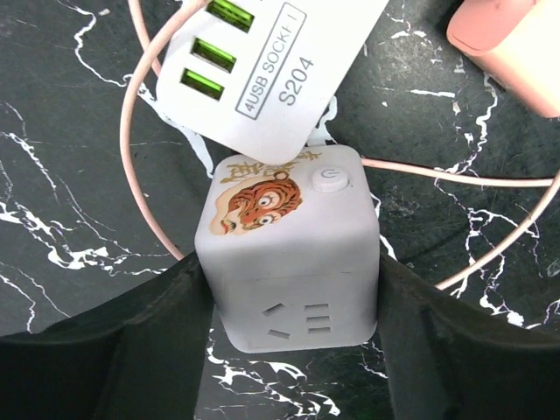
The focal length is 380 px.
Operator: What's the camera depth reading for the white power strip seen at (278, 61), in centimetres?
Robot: 10.9 cm
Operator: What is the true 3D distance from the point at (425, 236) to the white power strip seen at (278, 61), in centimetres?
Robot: 11.3 cm
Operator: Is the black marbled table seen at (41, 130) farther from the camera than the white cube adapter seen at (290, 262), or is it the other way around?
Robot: The black marbled table
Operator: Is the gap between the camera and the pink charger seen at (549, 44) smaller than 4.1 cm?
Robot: No
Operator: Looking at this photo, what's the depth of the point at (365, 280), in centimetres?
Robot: 11.6 cm
